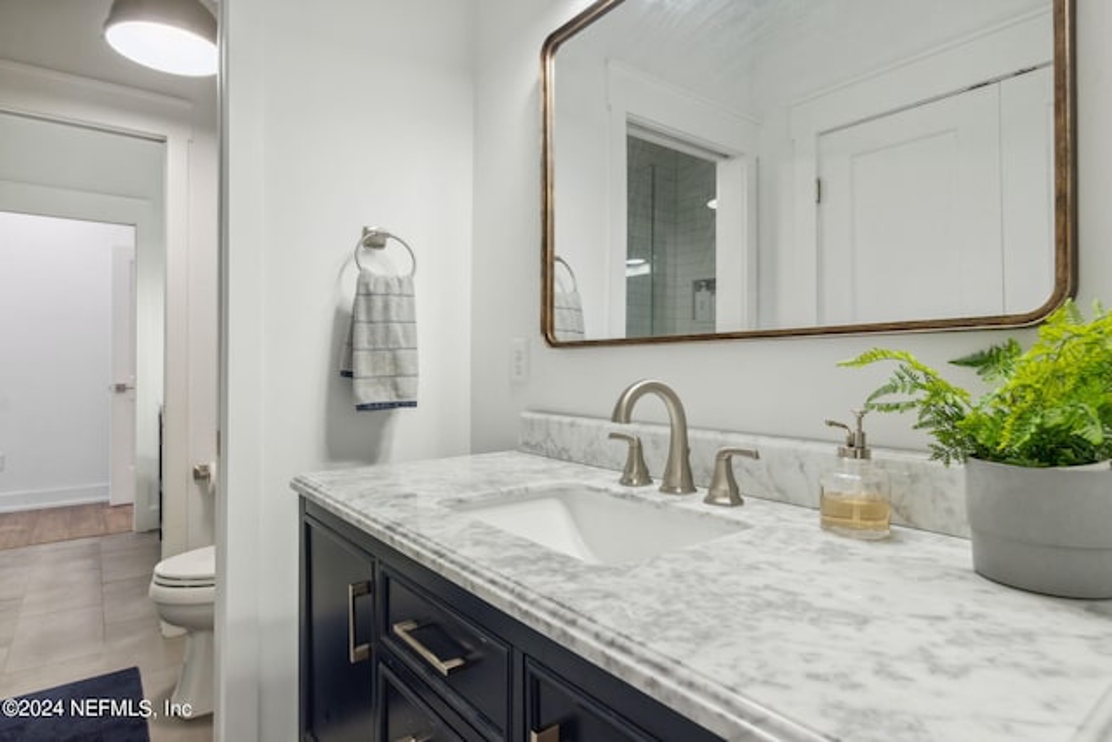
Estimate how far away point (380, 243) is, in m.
1.59
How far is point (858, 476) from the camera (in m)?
0.83
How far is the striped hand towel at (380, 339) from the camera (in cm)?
152.7
